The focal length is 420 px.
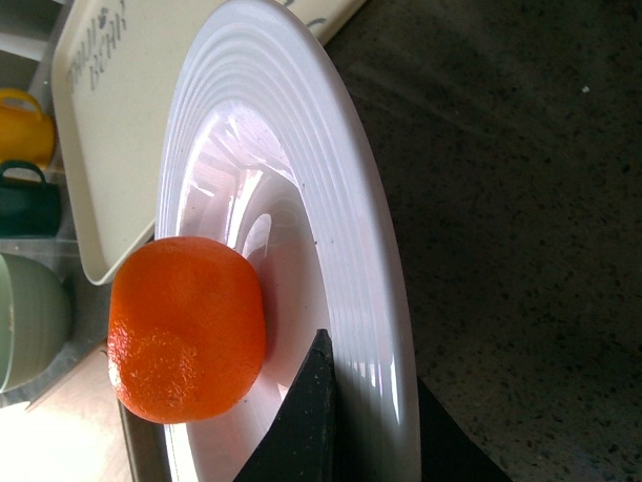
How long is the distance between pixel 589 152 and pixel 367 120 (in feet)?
0.277

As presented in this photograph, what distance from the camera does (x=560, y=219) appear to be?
130 millimetres

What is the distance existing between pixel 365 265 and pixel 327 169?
19 millimetres

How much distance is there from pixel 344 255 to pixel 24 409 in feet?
1.843

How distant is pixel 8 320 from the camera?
0.448 meters

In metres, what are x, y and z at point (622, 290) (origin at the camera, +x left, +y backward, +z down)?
(-0.087, -0.119, 0.014)

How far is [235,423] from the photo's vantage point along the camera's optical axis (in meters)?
0.176

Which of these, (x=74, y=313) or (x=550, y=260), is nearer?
(x=550, y=260)

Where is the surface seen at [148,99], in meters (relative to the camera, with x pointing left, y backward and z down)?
(0.131, -0.317, -0.108)

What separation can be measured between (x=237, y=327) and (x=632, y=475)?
125 mm

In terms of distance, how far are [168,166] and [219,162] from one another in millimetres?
42

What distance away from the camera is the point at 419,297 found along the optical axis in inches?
6.19

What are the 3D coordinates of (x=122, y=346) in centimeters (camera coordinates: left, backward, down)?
(6.6, -13.7, 3.5)

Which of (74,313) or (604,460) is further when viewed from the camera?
(74,313)

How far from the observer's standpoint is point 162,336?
0.444 feet

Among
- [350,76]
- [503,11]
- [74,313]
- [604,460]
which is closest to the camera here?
[604,460]

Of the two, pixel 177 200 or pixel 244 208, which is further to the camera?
pixel 177 200

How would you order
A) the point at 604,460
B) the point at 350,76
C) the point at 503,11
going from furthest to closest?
the point at 350,76, the point at 503,11, the point at 604,460

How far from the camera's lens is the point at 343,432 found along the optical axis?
74 mm

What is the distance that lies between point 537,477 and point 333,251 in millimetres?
114

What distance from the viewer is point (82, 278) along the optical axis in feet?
1.319

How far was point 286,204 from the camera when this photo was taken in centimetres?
14.8

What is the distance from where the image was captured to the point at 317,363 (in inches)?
3.32
